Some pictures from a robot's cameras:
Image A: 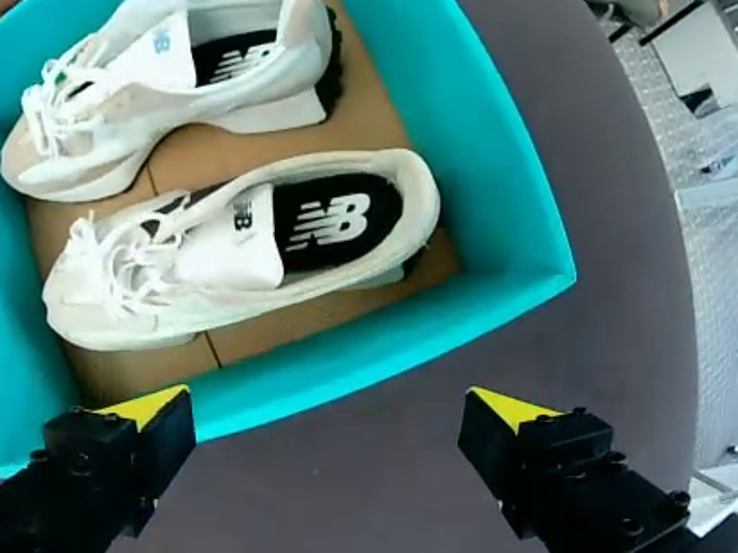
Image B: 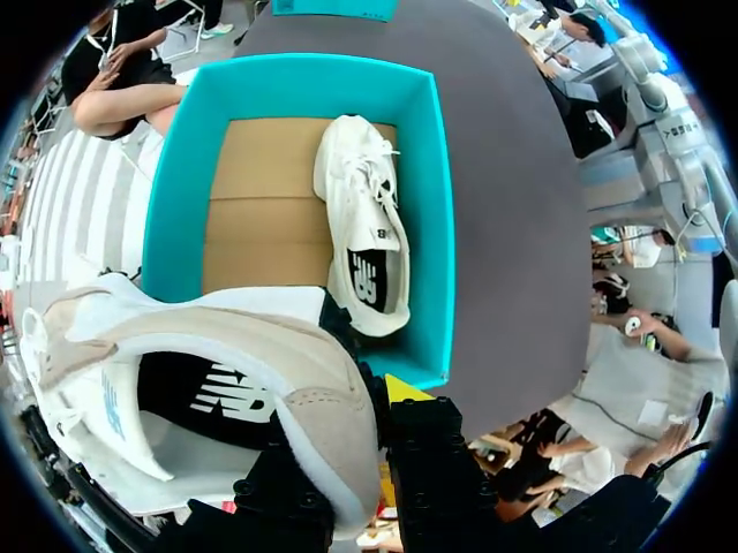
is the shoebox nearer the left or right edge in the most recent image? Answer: Left.
